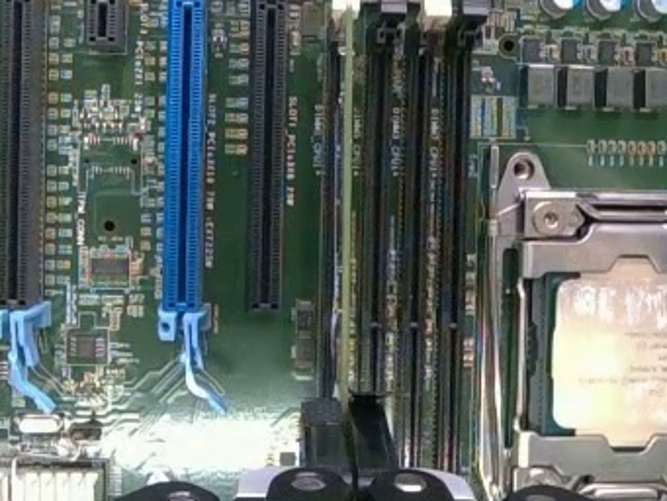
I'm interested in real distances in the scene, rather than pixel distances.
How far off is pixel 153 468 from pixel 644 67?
6.57 inches

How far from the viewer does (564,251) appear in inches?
7.95

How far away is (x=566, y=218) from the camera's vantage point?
0.202m

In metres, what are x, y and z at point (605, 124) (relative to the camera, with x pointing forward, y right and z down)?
(0.205, 0.072, -0.034)

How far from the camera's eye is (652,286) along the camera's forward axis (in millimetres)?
205

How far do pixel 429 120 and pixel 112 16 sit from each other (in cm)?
8.4

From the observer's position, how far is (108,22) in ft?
0.600

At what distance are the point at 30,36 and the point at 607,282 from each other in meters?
0.159

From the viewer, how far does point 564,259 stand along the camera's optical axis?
202 millimetres

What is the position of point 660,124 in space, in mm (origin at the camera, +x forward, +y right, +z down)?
(206, 88, -34)

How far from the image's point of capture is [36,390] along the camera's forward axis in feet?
0.609

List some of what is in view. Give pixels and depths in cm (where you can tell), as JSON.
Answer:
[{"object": "cpu socket", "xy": [638, 325], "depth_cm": 20.5}, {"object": "ram", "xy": [343, 286]}, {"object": "motherboard", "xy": [106, 220], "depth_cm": 19.6}]

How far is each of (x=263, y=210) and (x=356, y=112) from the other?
3.5 cm

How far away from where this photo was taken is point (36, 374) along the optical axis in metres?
0.199

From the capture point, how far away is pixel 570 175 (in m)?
0.205
